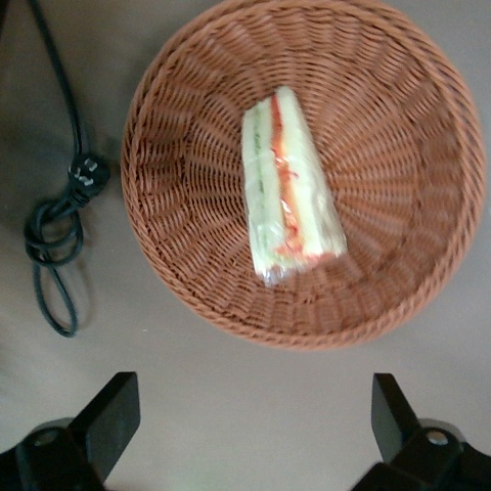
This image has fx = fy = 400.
What's the approach distance from the fingertips to the basket at [418, 266]?
Answer:
approx. 7.0 inches
pointing at the sandwich at [287, 188]: required horizontal and vertical move
Answer:
right: 0.5 inches, then up: 3.0 inches
So is the basket at [418, 266] left of the fingers, or right of them?
Answer:
right
The sandwich at [287, 188] — how far ahead of the fingertips along the approach axis?
Answer:
approx. 5.0 inches
